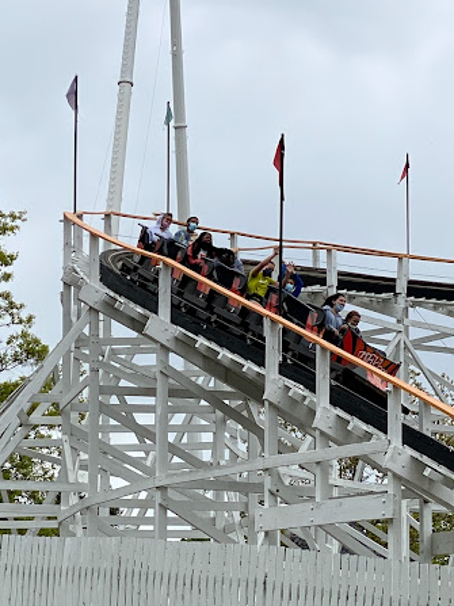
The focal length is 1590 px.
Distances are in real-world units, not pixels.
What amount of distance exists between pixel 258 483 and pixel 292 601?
27.1ft

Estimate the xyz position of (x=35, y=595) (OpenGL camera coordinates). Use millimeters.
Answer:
(-2140, -3278, -17877)

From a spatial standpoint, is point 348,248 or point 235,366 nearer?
point 235,366

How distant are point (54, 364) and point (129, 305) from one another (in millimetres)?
2244

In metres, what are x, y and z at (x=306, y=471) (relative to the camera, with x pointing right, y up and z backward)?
(1.33, -2.80, -26.65)

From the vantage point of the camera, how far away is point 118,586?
16.8 meters

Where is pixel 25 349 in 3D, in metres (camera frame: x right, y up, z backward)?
(-4.73, -1.08, -37.31)

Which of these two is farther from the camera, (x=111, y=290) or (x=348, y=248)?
(x=348, y=248)

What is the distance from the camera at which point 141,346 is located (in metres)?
25.0

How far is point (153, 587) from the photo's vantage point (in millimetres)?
16246

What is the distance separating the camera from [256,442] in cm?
2599

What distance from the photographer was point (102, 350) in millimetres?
26651

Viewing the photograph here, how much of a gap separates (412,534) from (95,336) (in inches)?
1065

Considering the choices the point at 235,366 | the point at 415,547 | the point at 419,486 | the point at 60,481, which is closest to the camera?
the point at 419,486

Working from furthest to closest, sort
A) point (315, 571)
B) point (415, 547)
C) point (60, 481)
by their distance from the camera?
point (415, 547) → point (60, 481) → point (315, 571)

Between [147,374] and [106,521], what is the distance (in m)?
2.37

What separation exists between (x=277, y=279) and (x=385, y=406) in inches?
147

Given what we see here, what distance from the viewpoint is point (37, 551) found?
18.0 metres

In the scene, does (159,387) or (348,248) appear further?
(348,248)

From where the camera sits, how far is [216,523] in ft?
89.5

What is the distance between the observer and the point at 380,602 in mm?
13905

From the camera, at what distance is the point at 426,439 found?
17648 mm

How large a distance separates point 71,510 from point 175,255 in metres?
4.05
